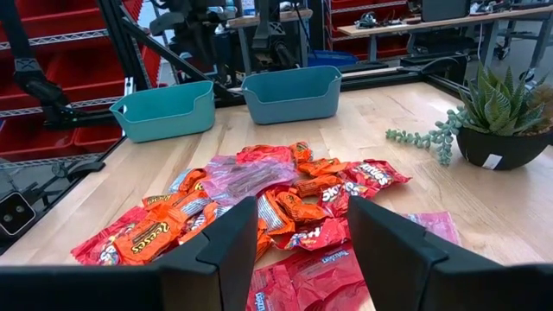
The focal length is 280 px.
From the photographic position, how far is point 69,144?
6.402 feet

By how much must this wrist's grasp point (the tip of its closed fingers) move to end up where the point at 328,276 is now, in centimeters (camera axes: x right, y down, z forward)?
(3.5, 8.7, 14.1)

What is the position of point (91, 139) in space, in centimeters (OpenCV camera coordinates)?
(-137.4, -13.6, 203.6)

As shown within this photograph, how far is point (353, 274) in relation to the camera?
248mm

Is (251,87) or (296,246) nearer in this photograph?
(296,246)

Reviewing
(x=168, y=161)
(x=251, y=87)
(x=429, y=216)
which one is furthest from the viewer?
(x=251, y=87)

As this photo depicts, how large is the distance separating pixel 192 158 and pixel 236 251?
0.45 m

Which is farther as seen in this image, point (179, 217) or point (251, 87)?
point (251, 87)

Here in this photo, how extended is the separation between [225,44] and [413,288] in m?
3.04

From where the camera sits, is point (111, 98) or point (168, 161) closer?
point (168, 161)

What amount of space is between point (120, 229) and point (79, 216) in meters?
0.12

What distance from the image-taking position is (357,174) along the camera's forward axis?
0.35 metres

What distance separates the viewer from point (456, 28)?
323.3cm

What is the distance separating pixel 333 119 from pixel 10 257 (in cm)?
53.0

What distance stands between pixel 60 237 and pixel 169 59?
18.71 inches

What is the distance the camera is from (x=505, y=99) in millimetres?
298

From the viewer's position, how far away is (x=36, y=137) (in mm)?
2032

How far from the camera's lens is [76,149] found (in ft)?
6.45

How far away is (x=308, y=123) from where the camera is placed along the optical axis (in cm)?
57.1

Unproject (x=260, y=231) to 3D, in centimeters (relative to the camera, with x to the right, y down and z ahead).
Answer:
(-1.8, 7.4, 28.3)

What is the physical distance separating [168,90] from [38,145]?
2.05 meters

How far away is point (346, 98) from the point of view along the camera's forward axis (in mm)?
677

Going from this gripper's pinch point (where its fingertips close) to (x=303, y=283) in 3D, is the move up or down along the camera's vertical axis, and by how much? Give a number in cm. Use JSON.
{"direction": "down", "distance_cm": 9.2}

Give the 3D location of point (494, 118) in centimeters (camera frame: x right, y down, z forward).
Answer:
(24.3, -4.4, 31.1)

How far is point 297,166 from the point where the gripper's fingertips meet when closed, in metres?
0.29

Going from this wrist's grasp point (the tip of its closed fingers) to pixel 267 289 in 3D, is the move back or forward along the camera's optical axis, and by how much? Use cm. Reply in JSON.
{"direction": "forward", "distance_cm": 13.6}

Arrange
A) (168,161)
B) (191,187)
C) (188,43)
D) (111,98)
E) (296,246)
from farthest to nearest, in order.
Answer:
(111,98) → (188,43) → (168,161) → (191,187) → (296,246)
